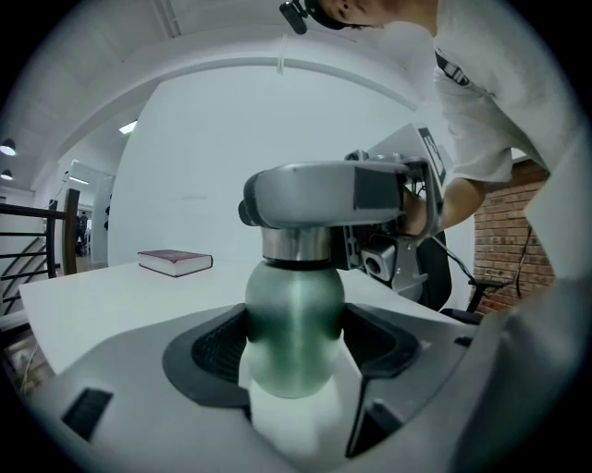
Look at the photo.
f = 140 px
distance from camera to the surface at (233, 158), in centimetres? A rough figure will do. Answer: about 59 centimetres
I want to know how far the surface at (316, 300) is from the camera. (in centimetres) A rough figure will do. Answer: about 9 centimetres
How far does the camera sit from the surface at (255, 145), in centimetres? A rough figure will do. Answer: about 61 centimetres
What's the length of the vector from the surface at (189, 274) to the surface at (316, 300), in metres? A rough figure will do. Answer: about 0.41 metres
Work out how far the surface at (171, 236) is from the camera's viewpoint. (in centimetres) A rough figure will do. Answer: about 55 centimetres
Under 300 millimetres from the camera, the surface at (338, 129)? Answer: no
